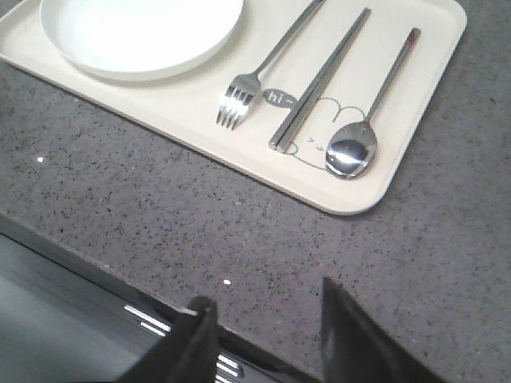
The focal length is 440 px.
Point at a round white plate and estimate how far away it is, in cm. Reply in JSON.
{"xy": [118, 39], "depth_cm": 40.6}
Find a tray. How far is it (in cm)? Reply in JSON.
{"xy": [177, 107], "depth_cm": 37.2}
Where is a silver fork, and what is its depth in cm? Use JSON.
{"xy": [242, 90], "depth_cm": 36.4}
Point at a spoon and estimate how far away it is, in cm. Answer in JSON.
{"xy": [350, 152], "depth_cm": 34.3}
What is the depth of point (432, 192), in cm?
33.4
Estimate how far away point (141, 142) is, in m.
0.355
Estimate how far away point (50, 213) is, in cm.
32.3
